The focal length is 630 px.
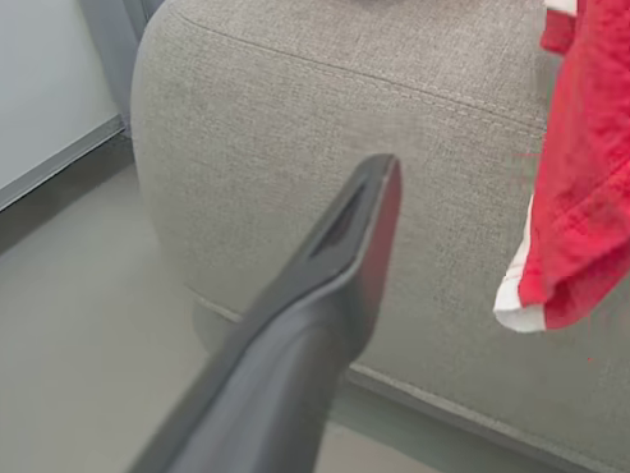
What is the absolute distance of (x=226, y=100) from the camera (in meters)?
0.367

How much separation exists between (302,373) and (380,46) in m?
0.277

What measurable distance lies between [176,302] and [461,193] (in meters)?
0.404

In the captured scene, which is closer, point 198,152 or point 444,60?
point 444,60

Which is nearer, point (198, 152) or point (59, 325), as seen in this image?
point (198, 152)

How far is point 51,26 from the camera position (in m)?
0.633

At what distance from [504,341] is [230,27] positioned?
0.768 ft

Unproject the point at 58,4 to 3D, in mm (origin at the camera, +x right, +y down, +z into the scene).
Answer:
(-232, -215, 629)

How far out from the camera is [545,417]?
0.367 metres

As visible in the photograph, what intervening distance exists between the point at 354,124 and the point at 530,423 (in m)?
0.215

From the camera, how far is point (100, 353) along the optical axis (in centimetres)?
62.2

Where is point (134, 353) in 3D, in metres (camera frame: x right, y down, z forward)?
(-0.147, 0.097, 0.617)

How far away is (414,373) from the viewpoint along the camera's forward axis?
1.350 ft

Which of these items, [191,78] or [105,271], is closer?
[191,78]

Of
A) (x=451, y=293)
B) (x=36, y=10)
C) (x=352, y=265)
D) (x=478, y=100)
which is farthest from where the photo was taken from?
(x=36, y=10)

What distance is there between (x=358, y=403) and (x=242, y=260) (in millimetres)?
190

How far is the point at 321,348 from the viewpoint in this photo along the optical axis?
7.8cm

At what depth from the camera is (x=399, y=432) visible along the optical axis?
0.528m

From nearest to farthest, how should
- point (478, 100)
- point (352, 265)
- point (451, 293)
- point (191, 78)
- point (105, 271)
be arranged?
point (352, 265) < point (478, 100) < point (451, 293) < point (191, 78) < point (105, 271)

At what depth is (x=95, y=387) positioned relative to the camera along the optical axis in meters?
0.598

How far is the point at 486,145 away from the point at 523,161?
20 millimetres

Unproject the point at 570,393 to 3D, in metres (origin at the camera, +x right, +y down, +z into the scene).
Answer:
(0.140, 0.090, 0.338)

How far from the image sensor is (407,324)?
0.375 m
